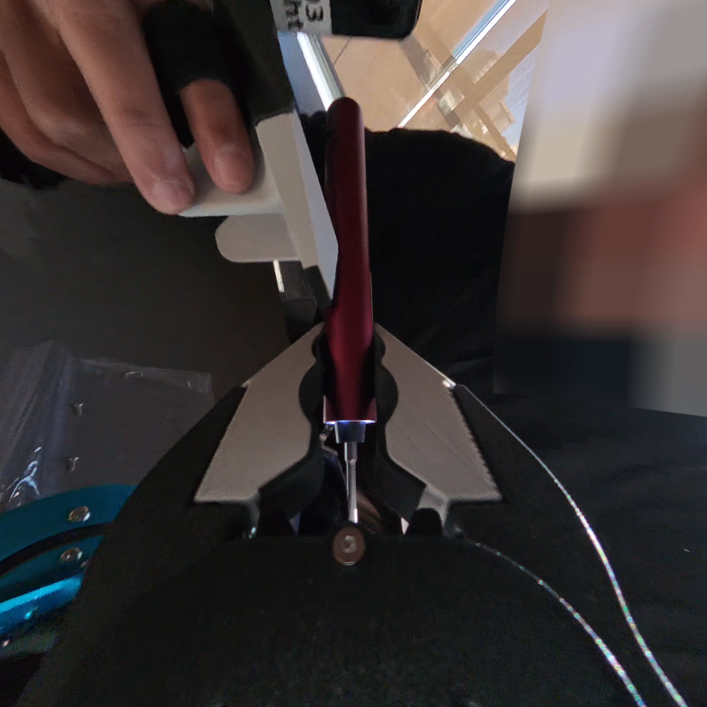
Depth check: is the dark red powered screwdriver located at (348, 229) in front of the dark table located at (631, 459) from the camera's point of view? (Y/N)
Y

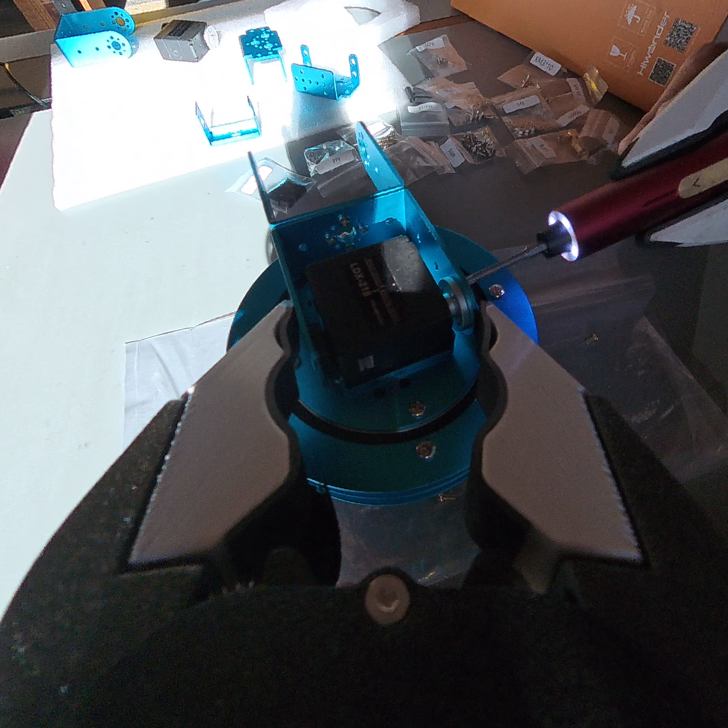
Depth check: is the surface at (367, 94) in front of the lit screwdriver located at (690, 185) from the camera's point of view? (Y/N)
N

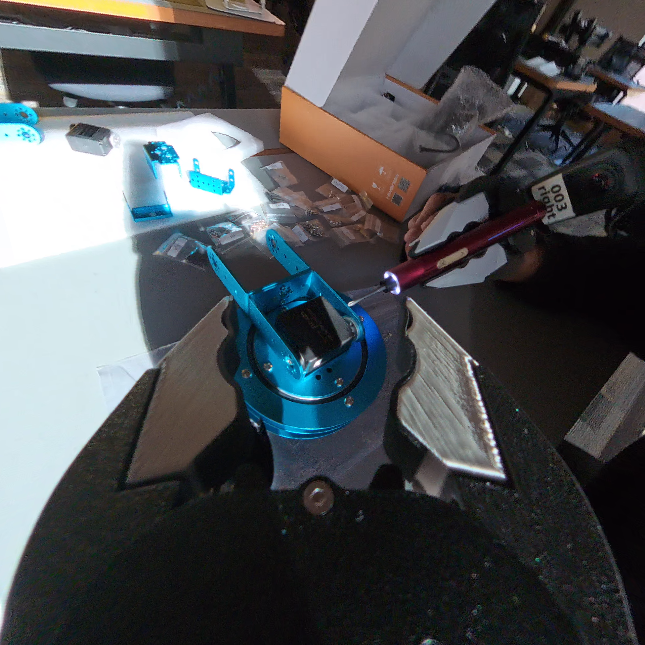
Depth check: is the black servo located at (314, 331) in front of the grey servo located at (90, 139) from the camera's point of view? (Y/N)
Y

